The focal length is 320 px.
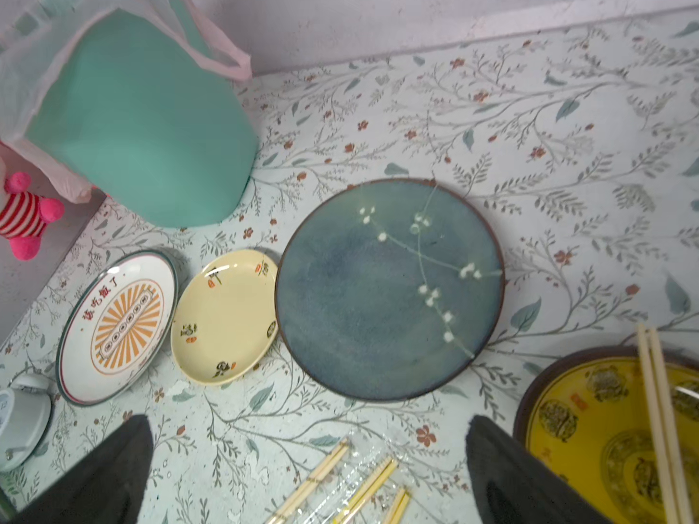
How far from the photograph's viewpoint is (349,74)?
1.716ft

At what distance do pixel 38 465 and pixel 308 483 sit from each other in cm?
36.1

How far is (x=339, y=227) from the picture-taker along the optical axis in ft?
1.212

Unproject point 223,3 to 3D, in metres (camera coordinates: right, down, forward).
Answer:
(-0.230, -0.440, 0.550)

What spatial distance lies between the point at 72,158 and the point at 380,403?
405 mm

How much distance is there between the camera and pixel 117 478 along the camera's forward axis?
0.244 ft

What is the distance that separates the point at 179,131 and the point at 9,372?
18.34 inches

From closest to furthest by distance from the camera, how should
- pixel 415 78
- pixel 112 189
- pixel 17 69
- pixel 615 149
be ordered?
1. pixel 17 69
2. pixel 615 149
3. pixel 112 189
4. pixel 415 78

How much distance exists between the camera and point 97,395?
14.06 inches

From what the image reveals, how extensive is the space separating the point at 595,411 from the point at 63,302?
2.260 ft

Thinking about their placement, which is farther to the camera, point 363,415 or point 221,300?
point 221,300

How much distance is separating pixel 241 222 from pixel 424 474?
0.346 m

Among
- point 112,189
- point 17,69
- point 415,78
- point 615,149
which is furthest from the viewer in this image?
point 415,78

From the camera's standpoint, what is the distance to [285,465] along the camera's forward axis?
28.7cm

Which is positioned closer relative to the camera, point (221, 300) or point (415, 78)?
point (221, 300)

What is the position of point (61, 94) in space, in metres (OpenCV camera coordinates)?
(-0.256, -0.139, 0.252)

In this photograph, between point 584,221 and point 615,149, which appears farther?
point 615,149

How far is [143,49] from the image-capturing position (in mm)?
283

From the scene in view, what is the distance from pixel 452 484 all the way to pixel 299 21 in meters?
0.640

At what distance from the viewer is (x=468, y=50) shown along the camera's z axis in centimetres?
46.6

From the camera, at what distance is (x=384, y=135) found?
43.7 cm

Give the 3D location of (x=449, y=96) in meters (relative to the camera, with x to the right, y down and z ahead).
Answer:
(0.126, -0.202, 0.435)

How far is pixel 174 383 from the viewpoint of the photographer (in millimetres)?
354
